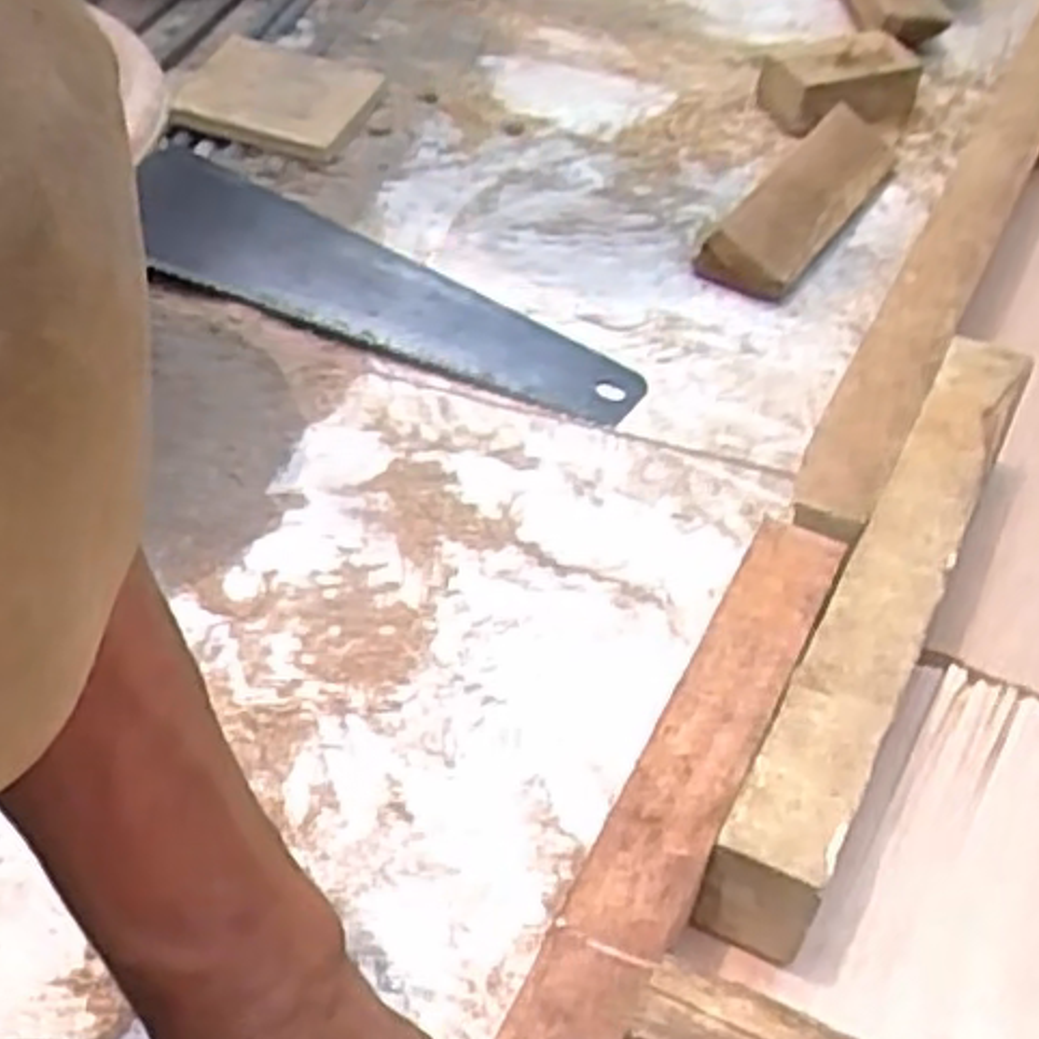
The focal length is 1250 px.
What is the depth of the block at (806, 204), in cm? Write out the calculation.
Edges: (868, 122), (724, 288)
Physical size ≈ 13.7 cm
Size in the image = √((868 − 724)² + (288 − 122)²) = 220 px
Distance from the camera = focal length × physical size ÷ size in the image = 1250 × 13.7 ÷ 220 = 77.8 cm
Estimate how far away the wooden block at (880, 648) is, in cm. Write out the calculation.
Edges: (989, 344), (736, 949)
Physical size ≈ 26.3 cm
Size in the image = √((989 − 736)² + (949 − 344)²) = 656 px
Distance from the camera = focal length × physical size ÷ size in the image = 1250 × 26.3 ÷ 656 = 50.1 cm
